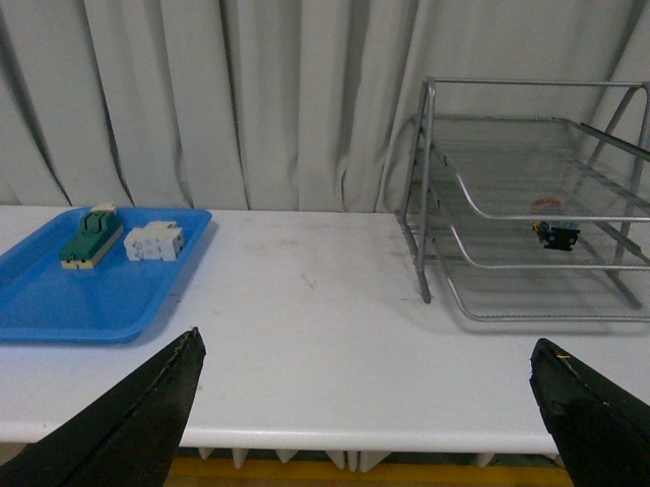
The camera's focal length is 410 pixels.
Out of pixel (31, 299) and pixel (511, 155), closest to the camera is pixel (31, 299).
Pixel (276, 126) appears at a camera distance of 65 centimetres.
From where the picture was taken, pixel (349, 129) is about 67 centimetres away.
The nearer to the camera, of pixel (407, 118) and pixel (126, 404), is pixel (126, 404).
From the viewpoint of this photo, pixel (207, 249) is 64 centimetres away.
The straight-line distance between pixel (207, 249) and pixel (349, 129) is 30 centimetres.
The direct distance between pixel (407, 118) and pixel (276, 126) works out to 21 centimetres.
